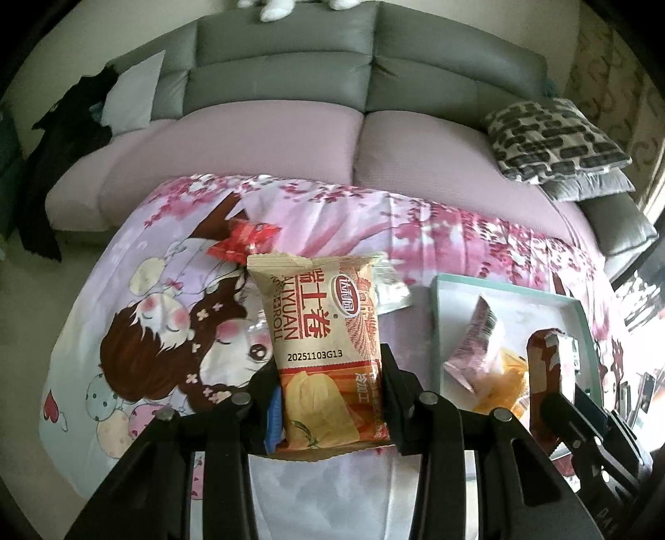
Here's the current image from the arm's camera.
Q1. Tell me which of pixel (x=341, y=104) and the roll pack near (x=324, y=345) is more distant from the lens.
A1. Pixel (x=341, y=104)

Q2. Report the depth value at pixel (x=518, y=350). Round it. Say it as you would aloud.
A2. Twenty-six centimetres

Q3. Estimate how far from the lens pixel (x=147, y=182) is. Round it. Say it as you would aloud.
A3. Forty-nine centimetres

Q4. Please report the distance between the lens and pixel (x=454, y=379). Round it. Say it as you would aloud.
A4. Twenty-four centimetres

